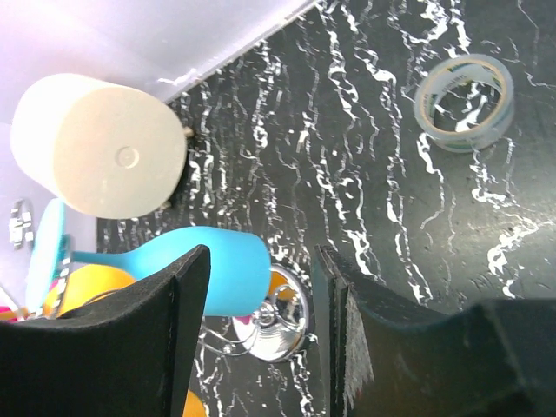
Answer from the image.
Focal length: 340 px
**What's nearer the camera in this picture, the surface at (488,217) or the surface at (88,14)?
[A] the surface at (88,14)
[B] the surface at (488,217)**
[B]

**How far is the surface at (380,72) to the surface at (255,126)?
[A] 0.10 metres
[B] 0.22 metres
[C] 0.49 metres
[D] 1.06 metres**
[B]

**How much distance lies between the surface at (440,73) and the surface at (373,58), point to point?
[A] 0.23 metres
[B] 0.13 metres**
[B]

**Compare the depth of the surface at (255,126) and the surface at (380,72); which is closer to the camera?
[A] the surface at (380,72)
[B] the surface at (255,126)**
[A]

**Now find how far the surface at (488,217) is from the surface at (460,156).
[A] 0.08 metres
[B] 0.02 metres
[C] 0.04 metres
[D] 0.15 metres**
[A]

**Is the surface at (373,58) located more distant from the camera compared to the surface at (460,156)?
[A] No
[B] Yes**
[B]

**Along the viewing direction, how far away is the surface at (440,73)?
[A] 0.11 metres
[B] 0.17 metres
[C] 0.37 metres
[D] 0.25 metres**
[C]

